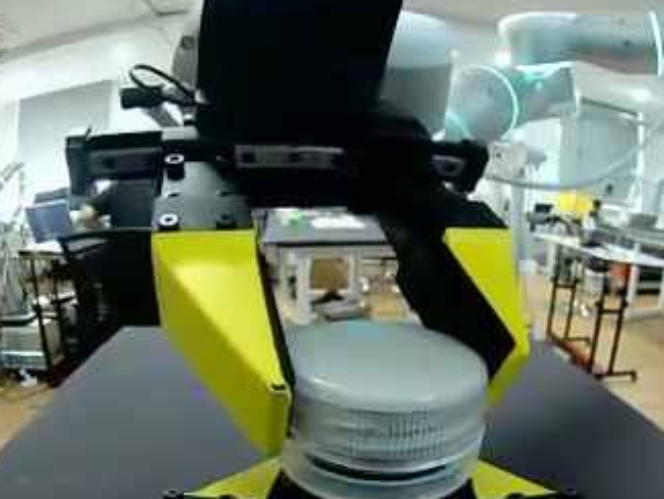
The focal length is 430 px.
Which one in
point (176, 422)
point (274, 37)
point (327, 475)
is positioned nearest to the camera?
point (327, 475)

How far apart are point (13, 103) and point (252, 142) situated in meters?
5.950

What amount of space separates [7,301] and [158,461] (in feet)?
8.942

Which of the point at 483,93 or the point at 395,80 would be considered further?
the point at 483,93

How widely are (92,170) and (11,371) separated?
9.369 feet

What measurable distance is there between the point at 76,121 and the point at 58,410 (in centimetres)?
495.8

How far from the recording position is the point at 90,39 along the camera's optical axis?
398.5 centimetres

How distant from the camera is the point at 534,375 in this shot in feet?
1.535

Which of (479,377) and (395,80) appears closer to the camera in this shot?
(479,377)

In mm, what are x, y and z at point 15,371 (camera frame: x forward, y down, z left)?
(2083, 687, 1986)

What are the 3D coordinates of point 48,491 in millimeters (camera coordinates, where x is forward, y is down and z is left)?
(248, 182, 231)

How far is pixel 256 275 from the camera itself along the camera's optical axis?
90mm

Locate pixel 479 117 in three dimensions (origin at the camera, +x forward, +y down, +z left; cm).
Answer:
(52.2, -17.4, -18.7)

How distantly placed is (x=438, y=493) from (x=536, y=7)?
449.3 centimetres

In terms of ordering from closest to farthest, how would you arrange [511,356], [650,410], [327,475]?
[327,475] < [511,356] < [650,410]

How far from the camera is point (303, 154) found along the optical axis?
147 millimetres

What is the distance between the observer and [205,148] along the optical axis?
5.45 inches

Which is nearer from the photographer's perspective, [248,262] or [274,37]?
[248,262]

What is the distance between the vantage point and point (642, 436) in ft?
1.044

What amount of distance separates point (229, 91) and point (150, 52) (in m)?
5.021

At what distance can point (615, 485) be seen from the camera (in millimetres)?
256

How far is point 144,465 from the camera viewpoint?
30.7cm

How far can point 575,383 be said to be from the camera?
44.2cm
